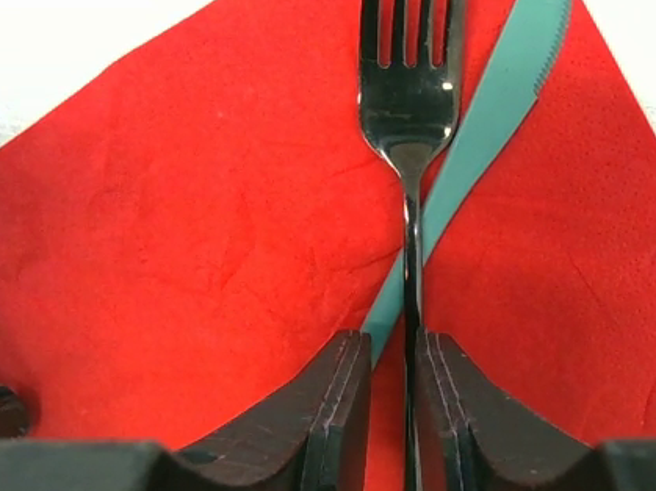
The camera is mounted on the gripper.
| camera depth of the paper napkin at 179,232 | 16 cm |
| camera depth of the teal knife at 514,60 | 14 cm |
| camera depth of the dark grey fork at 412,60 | 14 cm |
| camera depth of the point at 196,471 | 4 cm |
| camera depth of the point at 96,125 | 16 cm |
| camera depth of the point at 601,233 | 14 cm |
